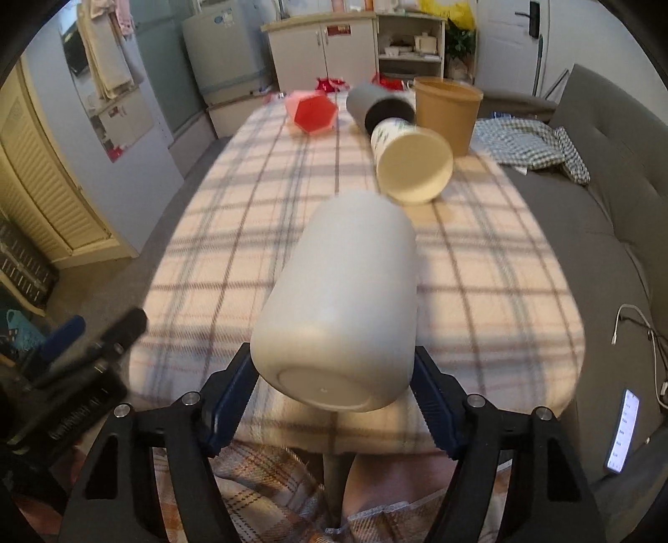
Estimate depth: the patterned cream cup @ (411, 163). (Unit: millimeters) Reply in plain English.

Seen from the camera, the patterned cream cup @ (411, 163) lies at a depth of 204 mm.

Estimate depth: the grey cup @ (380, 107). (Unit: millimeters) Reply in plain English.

Seen from the camera, the grey cup @ (380, 107) lies at a depth of 272 mm.

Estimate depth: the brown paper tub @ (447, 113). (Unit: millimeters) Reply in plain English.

Seen from the camera, the brown paper tub @ (447, 113) lies at a depth of 224 mm.

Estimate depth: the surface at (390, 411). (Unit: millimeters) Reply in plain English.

Seen from the camera, the surface at (390, 411) lies at a depth of 134 mm.

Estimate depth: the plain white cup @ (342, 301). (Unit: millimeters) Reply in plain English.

Seen from the camera, the plain white cup @ (342, 301) lies at a depth of 87 mm.

